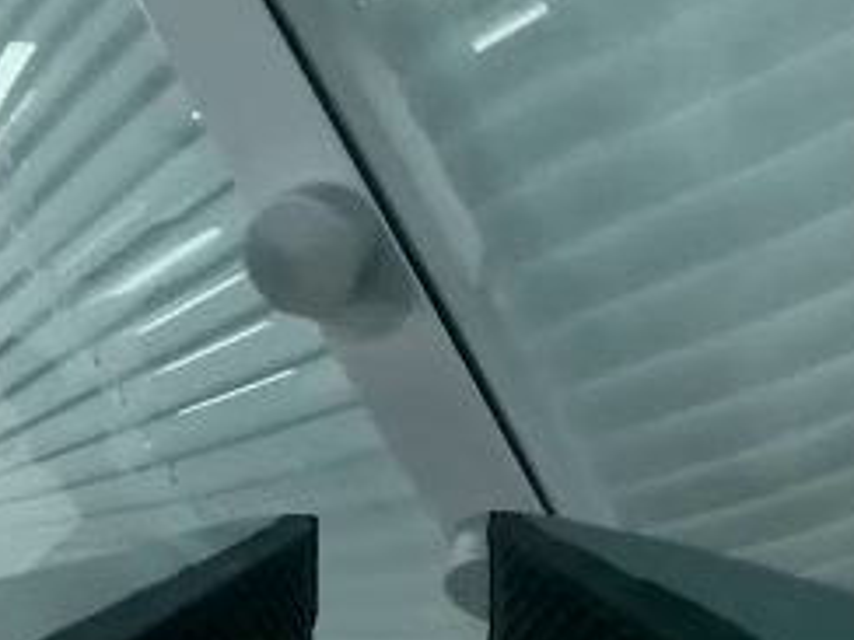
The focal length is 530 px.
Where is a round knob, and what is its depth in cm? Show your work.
Pixel: (337, 257)
Endpoints: (269, 202), (358, 291)
Size in pixels = sqrt((358 - 269)^2 + (291 - 202)^2) = 126 px
Actual size ≈ 2.8 cm
Depth = focal length * actual size / size in pixels = 530 * 2.8 / 126 = 11.8 cm
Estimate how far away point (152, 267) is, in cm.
19.7
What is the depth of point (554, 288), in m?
0.146
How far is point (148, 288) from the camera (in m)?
0.201
